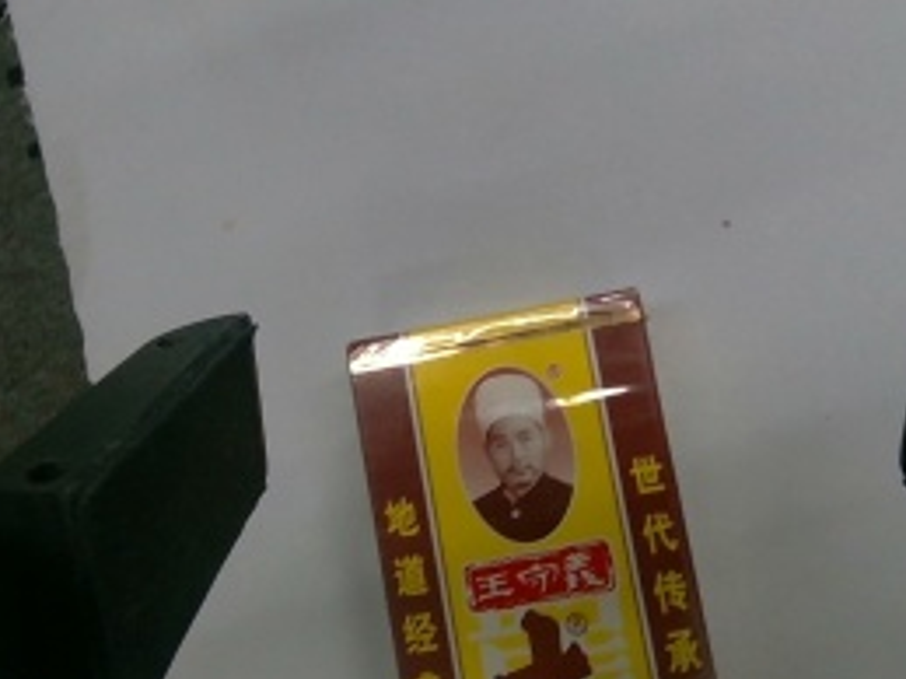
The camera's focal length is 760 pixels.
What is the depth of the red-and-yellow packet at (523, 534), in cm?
14.1
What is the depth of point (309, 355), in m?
0.177
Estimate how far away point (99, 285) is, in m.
0.184
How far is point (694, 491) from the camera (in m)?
0.165
